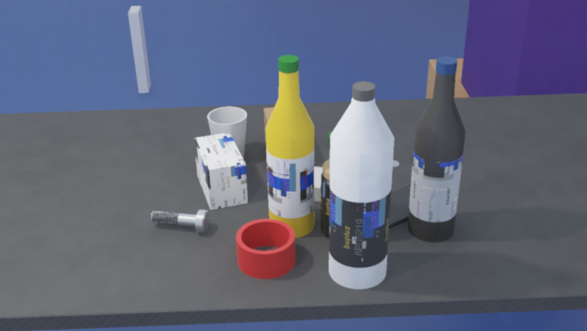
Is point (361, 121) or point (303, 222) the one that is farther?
point (303, 222)

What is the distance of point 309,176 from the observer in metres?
1.157

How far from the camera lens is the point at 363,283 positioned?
1.084 metres

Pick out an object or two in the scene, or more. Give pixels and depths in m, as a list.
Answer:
- bolt (184, 219): 1.209 m
- bottle (437, 160): 1.108 m
- box (220, 170): 1.241 m

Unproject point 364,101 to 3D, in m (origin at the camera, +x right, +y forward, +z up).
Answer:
(0.094, 0.963, 0.085)

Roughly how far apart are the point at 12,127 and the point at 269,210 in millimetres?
687

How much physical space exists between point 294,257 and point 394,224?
0.192m

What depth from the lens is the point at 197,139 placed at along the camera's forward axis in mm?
1326

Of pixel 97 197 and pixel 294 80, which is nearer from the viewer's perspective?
pixel 294 80

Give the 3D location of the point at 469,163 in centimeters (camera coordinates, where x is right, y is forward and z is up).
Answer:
(33.6, 139.6, 0.3)

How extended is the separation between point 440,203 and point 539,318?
117.5 cm

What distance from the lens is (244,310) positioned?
3.479 ft

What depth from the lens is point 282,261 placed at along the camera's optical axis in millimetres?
1106

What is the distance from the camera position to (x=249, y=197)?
4.287ft

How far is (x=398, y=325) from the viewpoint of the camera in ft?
6.981

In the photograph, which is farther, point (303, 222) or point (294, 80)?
point (303, 222)

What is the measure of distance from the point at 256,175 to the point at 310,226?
208 millimetres

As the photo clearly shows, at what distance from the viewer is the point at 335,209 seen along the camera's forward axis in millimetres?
1040
